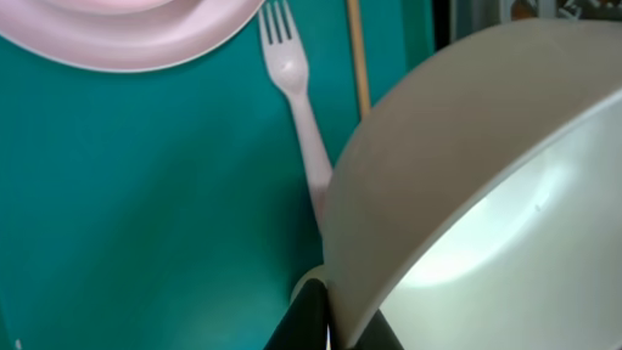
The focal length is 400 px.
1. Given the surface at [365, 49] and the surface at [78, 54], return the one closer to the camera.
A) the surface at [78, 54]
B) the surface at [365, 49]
A) the surface at [78, 54]
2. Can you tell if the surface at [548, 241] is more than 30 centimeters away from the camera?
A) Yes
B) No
B) No
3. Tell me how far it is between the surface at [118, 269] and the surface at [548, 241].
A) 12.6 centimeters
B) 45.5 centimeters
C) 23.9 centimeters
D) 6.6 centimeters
C) 23.9 centimeters
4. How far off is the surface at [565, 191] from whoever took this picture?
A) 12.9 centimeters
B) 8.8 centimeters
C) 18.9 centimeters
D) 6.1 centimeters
A) 12.9 centimeters
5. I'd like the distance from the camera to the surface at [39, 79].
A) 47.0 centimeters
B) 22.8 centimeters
B) 22.8 centimeters
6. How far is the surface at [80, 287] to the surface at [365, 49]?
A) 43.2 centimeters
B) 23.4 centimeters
B) 23.4 centimeters
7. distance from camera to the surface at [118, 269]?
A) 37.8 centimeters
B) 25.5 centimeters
B) 25.5 centimeters
